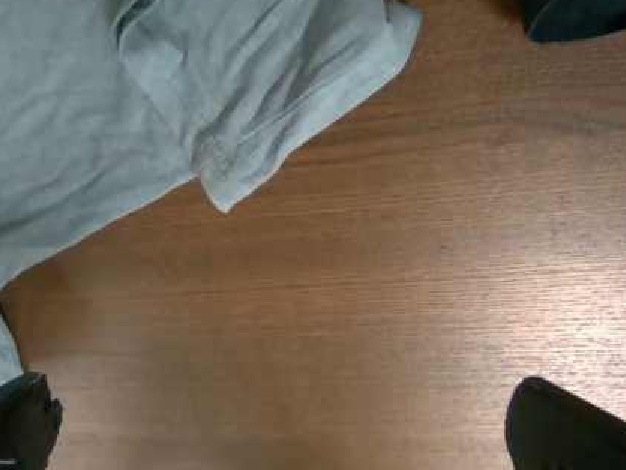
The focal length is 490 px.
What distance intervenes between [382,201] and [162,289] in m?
0.142

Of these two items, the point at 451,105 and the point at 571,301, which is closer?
the point at 451,105

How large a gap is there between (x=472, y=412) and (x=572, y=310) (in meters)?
0.086

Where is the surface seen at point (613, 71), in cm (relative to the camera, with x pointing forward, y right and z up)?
(23.7, 14.2, 7.8)

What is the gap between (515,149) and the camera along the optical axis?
252mm

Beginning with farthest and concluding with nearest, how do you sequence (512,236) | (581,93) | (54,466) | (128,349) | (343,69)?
(54,466), (128,349), (512,236), (581,93), (343,69)

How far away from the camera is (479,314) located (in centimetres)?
28.4

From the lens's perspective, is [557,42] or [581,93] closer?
[557,42]

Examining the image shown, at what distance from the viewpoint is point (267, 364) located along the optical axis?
30.7 cm

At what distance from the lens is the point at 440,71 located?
0.794 feet

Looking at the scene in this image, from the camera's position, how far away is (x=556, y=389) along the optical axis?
0.088 metres

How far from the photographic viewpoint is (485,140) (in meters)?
0.252

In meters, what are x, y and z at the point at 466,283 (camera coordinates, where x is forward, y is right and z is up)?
(0.278, 0.085, -0.027)

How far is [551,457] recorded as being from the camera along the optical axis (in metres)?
0.085

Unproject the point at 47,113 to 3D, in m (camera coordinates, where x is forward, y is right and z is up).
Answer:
(0.263, -0.150, 0.069)

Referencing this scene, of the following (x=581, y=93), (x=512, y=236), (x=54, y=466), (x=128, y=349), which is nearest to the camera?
(x=581, y=93)

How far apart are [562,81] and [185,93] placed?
7.42 inches

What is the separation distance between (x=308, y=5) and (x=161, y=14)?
7.6 centimetres

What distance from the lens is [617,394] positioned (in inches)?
11.60

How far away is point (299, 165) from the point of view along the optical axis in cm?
26.3

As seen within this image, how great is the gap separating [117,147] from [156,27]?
6.9 centimetres

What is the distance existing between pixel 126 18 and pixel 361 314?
20.6 cm

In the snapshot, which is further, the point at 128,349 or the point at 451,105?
the point at 128,349
